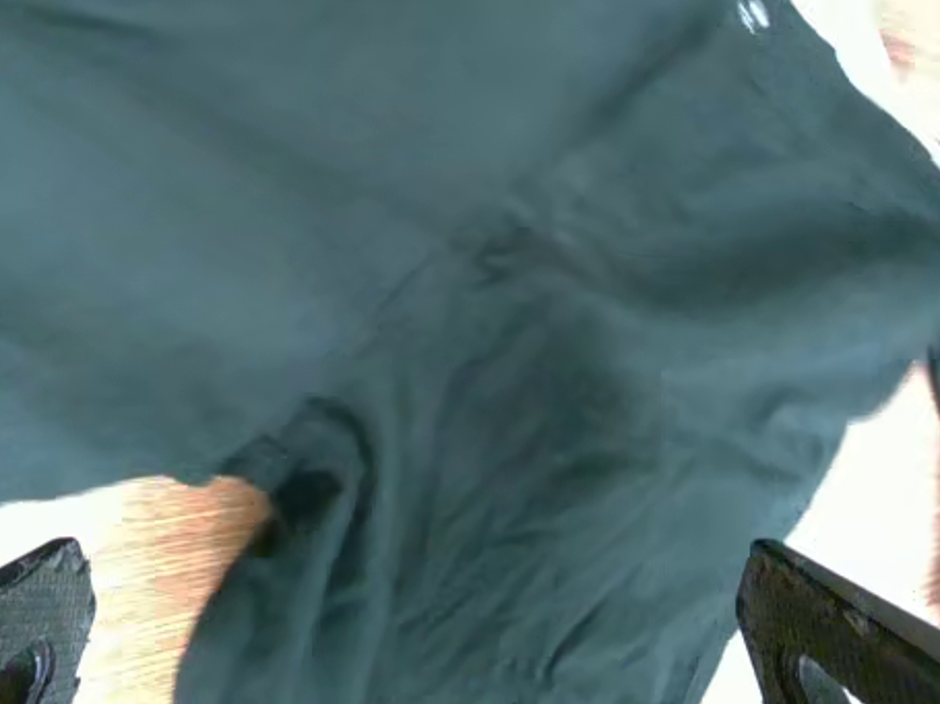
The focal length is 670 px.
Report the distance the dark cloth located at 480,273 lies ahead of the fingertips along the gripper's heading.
17cm forward.
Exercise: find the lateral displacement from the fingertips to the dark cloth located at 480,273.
It's 2cm to the right.
